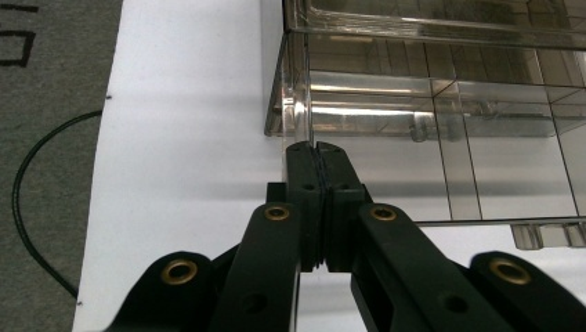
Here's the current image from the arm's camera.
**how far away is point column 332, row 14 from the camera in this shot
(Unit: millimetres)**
115 millimetres, roughly.

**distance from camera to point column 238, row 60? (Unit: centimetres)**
It's roughly 22.3 centimetres from the lens.

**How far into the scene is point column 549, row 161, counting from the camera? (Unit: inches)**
Its depth is about 9.5 inches.

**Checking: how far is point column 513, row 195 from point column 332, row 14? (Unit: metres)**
They're about 0.205 metres apart.

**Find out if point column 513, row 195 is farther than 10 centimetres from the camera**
yes

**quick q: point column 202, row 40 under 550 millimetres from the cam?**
yes

